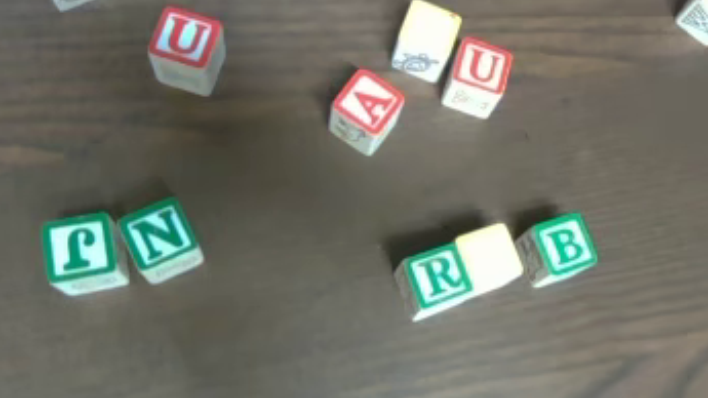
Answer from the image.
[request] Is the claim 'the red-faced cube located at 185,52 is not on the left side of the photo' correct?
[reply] no
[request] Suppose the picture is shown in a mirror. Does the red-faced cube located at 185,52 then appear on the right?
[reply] yes
